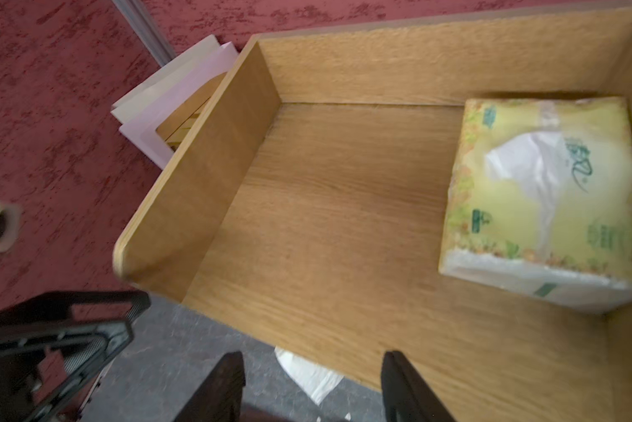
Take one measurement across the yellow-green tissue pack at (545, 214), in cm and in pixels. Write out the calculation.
True size ≈ 12.5 cm
Edges: (544, 100), (547, 300)
Apparent size = sqrt((547 - 544)^2 + (300 - 100)^2) = 200 px
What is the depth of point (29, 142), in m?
0.494
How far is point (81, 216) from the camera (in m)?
0.584
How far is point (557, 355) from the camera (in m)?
0.169
